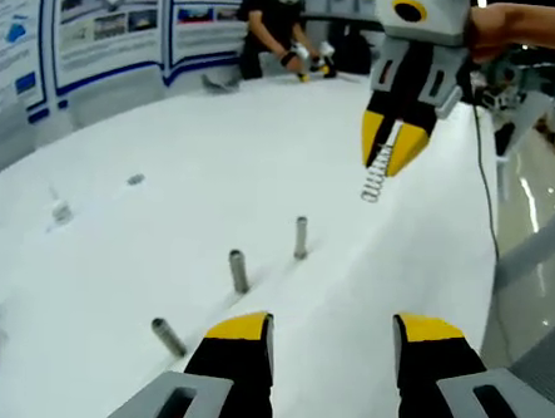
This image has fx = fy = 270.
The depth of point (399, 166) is 0.192 m.
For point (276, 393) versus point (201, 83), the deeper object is point (201, 83).
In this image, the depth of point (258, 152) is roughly 0.558 m.
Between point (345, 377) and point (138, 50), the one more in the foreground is point (345, 377).
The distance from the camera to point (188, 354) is 0.221 m.
